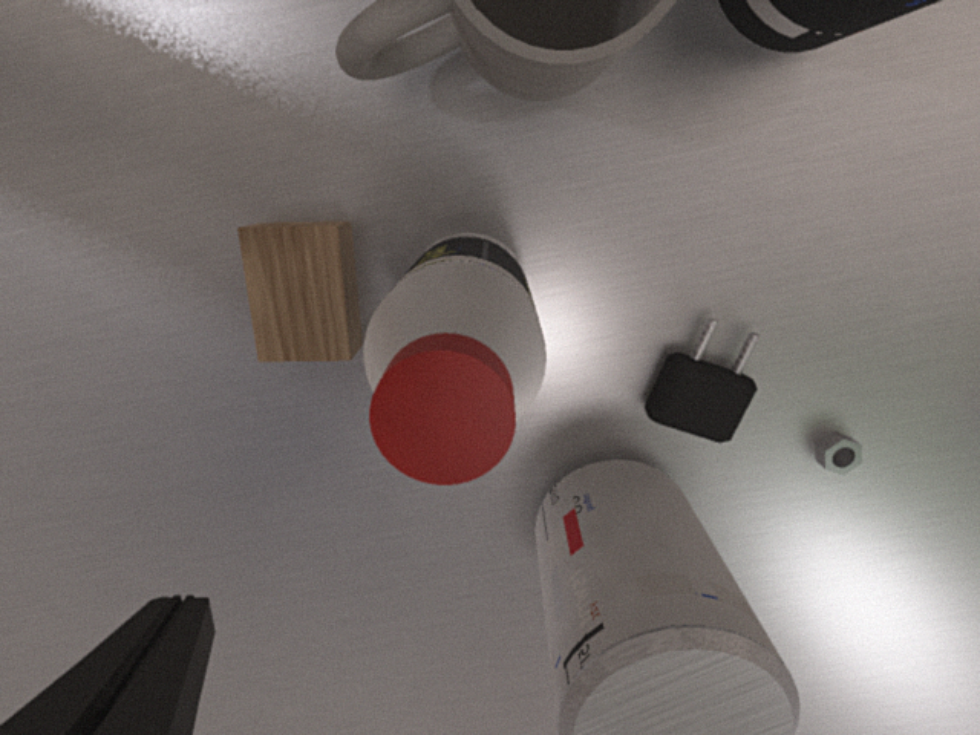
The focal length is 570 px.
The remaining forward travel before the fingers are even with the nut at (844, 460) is 148mm.
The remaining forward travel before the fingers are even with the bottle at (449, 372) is 26mm.
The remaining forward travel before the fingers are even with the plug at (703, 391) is 139mm.
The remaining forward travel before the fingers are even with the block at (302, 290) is 136mm.
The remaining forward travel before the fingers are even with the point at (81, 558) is 156mm.
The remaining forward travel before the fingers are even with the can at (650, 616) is 54mm.
